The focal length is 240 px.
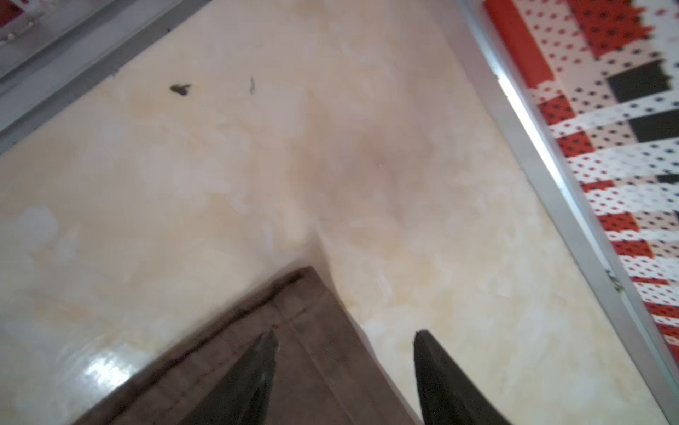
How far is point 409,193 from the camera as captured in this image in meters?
0.14

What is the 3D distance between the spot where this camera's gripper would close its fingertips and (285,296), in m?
0.04

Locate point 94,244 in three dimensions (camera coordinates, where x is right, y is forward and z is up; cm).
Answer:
(-10.5, 10.1, -1.4)

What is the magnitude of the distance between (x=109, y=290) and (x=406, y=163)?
152 millimetres

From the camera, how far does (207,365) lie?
4.45 inches

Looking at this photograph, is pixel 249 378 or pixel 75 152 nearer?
pixel 249 378

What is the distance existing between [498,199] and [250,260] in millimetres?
153

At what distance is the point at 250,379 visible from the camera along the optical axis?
0.239ft

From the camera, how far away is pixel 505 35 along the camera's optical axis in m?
0.17

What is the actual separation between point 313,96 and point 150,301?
118 millimetres

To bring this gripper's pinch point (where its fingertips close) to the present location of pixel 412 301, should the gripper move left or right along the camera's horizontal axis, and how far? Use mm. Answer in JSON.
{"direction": "right", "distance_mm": 41}

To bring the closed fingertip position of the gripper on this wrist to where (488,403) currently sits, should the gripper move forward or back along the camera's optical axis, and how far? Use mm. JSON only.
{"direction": "back", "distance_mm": 33}

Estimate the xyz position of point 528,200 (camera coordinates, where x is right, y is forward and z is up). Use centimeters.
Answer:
(12.5, 16.0, 0.6)

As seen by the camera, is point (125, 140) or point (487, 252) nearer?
point (125, 140)

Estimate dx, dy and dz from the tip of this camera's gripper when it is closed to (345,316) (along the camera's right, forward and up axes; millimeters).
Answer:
(1, 34, -3)

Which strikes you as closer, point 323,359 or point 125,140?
point 125,140

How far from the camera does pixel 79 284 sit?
0.10 meters

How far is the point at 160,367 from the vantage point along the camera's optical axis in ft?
0.35

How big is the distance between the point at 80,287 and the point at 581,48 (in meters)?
0.29

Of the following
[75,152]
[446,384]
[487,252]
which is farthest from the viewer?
[487,252]

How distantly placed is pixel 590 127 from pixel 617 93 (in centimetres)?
2.8

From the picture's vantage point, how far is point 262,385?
8.3 cm

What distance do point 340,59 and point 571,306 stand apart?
0.23 metres

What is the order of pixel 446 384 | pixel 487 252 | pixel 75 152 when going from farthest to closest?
pixel 487 252
pixel 75 152
pixel 446 384

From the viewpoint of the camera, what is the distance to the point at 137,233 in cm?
10.4

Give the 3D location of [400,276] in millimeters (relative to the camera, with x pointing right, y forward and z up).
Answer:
(33, 137, -36)

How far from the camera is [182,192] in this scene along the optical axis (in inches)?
4.25
